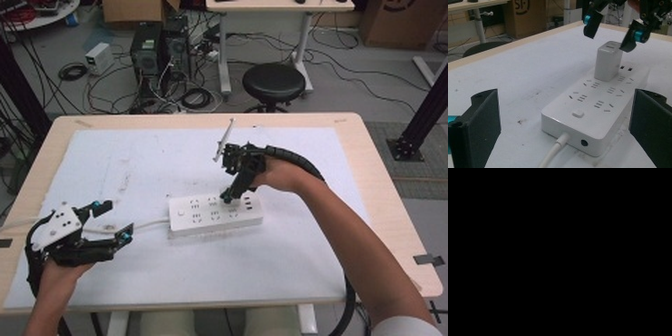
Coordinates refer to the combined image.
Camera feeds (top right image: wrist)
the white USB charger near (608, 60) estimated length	6.4cm
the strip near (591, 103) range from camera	26.5cm
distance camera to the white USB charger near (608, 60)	29.2cm
